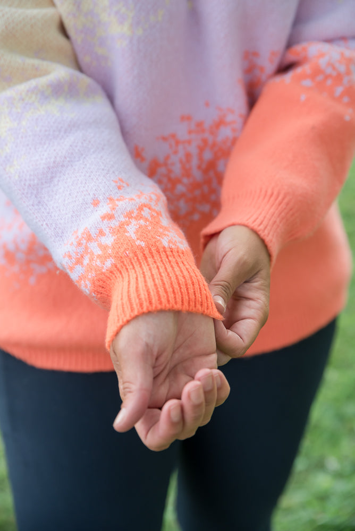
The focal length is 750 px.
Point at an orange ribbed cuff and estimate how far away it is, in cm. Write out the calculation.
Position in the image: (158, 287)
Edge pixels: (112, 298), (202, 276)
Apparent size = √((202 − 112)² + (298 − 276)²) = 93 px
Physical size ≈ 8.0 cm
Depth = focal length × physical size / apparent size = 750 × 8.0 / 93 = 64.5 cm
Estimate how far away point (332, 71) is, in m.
0.805
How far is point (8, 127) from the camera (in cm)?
69.7
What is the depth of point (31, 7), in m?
0.733
